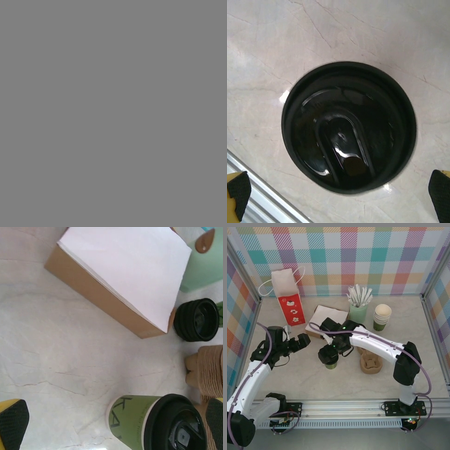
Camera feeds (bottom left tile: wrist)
The end effector reaches the cup seen at column 139, row 422 with its fingertips after moving 26 mm to the right, 102 mm down and 75 mm forward.
